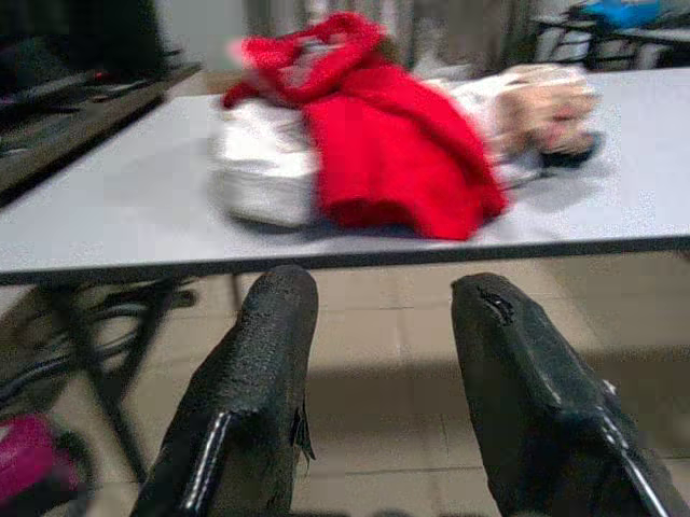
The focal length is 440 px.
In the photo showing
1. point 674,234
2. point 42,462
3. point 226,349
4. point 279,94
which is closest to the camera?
point 226,349

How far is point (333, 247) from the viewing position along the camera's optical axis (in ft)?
1.145

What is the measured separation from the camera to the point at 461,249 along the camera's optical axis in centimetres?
34.5

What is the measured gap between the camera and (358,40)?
512mm

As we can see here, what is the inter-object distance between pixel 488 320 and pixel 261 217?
0.310 metres

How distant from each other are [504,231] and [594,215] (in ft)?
0.293

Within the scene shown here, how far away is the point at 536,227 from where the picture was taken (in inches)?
14.54

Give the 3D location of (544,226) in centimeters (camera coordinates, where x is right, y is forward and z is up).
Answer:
(16.7, 37.1, 2.8)

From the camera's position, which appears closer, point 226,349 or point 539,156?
point 226,349

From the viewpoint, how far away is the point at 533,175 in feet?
1.421

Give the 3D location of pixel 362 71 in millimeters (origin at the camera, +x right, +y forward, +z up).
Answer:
(18, 525, 226)

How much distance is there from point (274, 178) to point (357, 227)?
8.1cm

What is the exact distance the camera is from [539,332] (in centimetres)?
6.9

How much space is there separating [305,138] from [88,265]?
22.0 cm

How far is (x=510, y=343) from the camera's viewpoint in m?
0.069

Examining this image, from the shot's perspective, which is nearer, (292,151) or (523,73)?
(292,151)

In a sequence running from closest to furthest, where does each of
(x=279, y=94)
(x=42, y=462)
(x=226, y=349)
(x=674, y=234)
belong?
(x=226, y=349) → (x=674, y=234) → (x=279, y=94) → (x=42, y=462)

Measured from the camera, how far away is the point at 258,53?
19.87 inches

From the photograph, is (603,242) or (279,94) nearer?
(603,242)

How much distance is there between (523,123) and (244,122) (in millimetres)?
267

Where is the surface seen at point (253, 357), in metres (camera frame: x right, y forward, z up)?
(-0.014, 0.064, -0.014)

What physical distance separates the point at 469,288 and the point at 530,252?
29.2 centimetres

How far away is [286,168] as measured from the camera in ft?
1.219
